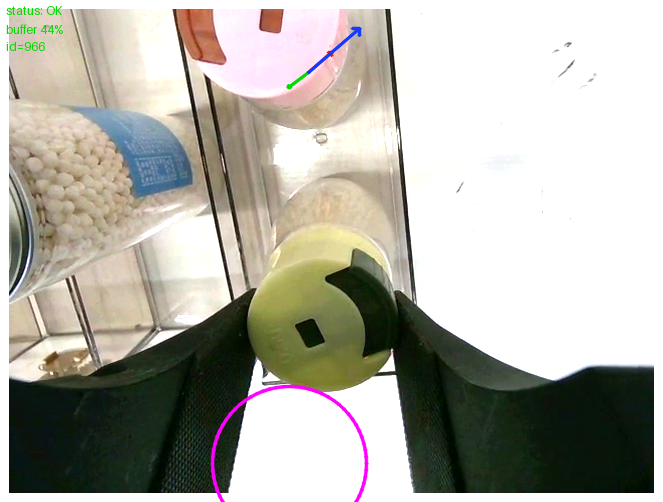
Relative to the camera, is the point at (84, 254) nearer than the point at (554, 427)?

Nope

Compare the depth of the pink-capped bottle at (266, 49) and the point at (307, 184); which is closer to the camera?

pink-capped bottle at (266, 49)

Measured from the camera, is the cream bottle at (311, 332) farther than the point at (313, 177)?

Nope

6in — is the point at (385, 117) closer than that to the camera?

Nope

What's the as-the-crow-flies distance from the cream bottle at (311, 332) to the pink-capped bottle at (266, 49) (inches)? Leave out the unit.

3.2

